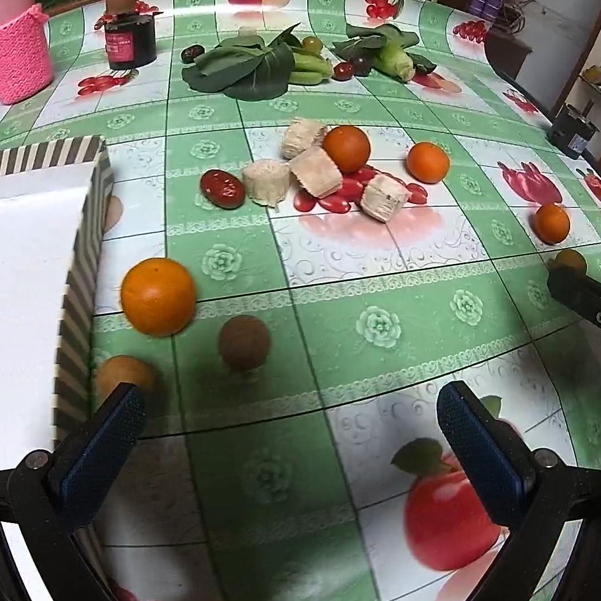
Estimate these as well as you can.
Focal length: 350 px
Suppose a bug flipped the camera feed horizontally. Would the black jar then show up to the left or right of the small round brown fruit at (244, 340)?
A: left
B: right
B: right
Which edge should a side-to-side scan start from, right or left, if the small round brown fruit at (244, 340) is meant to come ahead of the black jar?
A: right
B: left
A: right
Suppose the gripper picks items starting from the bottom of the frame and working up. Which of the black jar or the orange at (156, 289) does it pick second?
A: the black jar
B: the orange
A: the black jar
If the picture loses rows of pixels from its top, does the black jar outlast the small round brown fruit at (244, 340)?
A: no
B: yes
A: no
